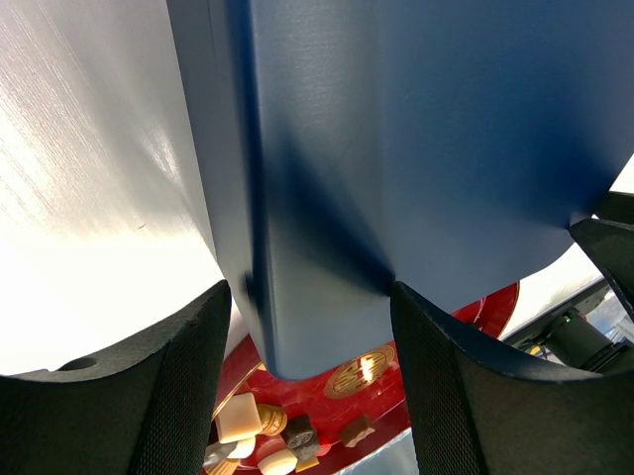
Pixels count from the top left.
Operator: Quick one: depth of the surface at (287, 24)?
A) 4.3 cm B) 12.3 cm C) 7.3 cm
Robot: C
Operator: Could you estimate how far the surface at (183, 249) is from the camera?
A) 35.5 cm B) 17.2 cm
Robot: B
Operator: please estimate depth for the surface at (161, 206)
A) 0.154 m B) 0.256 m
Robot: A
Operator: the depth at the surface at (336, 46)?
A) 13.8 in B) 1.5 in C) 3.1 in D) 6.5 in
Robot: C
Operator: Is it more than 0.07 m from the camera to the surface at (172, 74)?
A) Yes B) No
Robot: A
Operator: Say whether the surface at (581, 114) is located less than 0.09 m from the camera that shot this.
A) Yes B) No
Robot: B
